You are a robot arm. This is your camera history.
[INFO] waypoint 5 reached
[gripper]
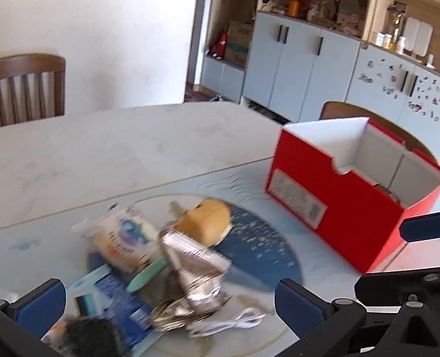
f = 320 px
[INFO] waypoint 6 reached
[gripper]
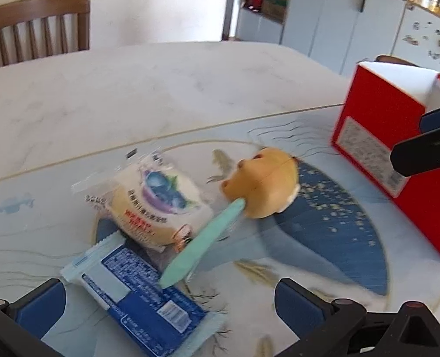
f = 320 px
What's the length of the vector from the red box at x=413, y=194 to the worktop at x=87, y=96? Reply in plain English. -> ~393 mm
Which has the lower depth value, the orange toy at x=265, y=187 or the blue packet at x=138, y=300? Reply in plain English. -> the blue packet
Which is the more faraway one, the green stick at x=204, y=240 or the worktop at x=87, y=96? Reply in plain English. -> I think the worktop.
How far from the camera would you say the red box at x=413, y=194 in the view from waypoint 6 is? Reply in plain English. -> 295 mm or so.
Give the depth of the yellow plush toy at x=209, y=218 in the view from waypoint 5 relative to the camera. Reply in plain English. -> Roughly 347 mm.
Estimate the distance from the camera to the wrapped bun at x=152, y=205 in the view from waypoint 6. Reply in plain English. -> Approximately 198 mm.
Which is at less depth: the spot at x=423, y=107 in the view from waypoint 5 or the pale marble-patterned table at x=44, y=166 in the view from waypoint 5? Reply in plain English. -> That would be the pale marble-patterned table at x=44, y=166 in the view from waypoint 5.
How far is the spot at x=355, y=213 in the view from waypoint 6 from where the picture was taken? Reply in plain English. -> The camera is 294 mm from the spot at x=355, y=213 in the view from waypoint 6.
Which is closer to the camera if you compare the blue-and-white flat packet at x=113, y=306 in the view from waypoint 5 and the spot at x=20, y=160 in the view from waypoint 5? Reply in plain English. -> the blue-and-white flat packet at x=113, y=306 in the view from waypoint 5
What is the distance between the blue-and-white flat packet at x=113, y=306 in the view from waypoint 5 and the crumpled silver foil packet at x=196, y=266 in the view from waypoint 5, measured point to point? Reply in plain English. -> Around 82 mm.
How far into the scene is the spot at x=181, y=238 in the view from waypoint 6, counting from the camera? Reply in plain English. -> The camera is 195 mm from the spot at x=181, y=238 in the view from waypoint 6.
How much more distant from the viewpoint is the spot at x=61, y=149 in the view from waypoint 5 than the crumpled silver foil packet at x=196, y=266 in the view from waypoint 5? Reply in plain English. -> Depth difference is 218 mm.
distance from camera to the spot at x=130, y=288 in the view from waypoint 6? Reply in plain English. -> It's 180 mm away.
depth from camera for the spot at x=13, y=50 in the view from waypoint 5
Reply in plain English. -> Depth: 938 mm.
